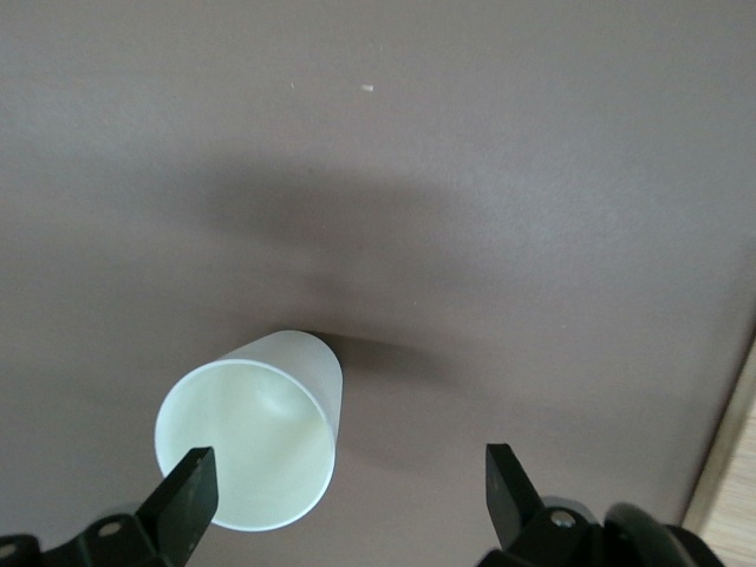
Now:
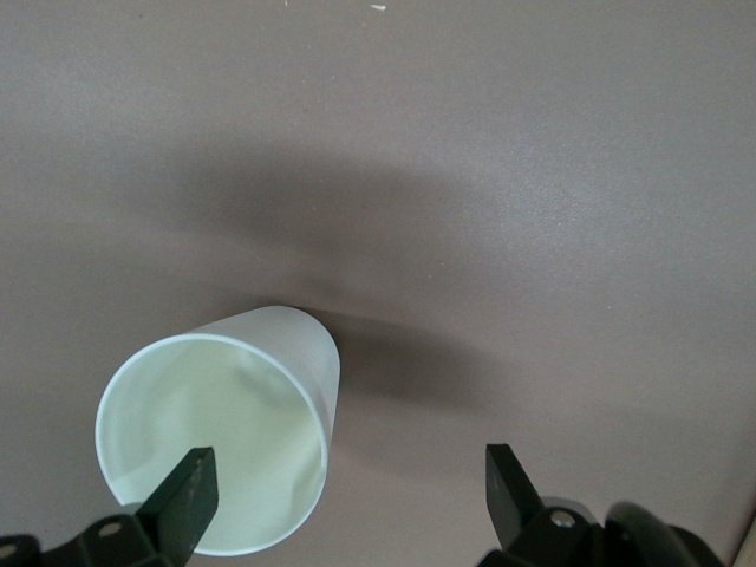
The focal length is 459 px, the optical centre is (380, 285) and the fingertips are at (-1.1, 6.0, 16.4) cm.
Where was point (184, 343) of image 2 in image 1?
[215, 368]
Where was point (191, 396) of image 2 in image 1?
[223, 409]
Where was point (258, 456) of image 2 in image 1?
[276, 455]
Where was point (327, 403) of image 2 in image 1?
[334, 408]
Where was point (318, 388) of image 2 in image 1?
[327, 396]
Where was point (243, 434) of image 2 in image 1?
[264, 437]
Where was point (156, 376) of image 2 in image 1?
[196, 396]
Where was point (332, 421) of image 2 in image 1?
[337, 424]
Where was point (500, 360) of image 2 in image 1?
[486, 361]
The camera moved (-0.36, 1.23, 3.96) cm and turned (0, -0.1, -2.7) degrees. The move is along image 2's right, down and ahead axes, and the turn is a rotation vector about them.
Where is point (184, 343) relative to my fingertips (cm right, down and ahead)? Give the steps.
Match in image 1: (215, 368)
Lens distortion: small
Without the rotation = (215, 368) rotated by (0, 0.1, 2.7) degrees = (212, 360)
Parallax in x = 212 − 184 = 28 px
Pixels from centre = 212 − 380 = -168 px
Depth = (focal length × move right − pixels from centre × move ahead) ÷ parallax = (459 × (-0.36) − (-168) × 3.96) ÷ 28 = (-165.24 − (-665.28)) ÷ 28 = 500.04 ÷ 28 = 17.9 cm
Right of the camera = (x − centre x) × depth ÷ focal length = (184 − 380) × 17.9 ÷ 459 = -7.6 cm
Down from the camera = (y − centre y) × depth ÷ focal length = (343 − 285) × 17.9 ÷ 459 = 2.3 cm
Offset = (right, down, depth) − fingertips = (-7.6, 2.3, 17.9) − (-1.1, 6.0, 16.4) = (-6.5, -3.7, 1.5) cm
Between the fingers? no
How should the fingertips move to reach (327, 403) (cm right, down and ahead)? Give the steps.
Match in image 1: (334, 408)
Lens distortion: small
Without the rotation = (334, 408) rotated by (0, 0.1, 2.7) degrees = (329, 406)
Parallax in y = 406 − 403 = 3 px, too small to triangulate
Depth by eye ≈ 16.4 cm
Right of the camera = (x − centre x) × depth ÷ focal length = (327 − 380) × 16.4 ÷ 459 = -1.9 cm
Down from the camera = (y − centre y) × depth ÷ focal length = (403 − 285) × 16.4 ÷ 459 = 4.2 cm
Offset = (right, down, depth) − fingertips = (-1.9, 4.2, 16.4) − (-1.1, 6.0, 16.4) = (-0.8, -1.8, 0.0) cm
Between the fingers? maybe
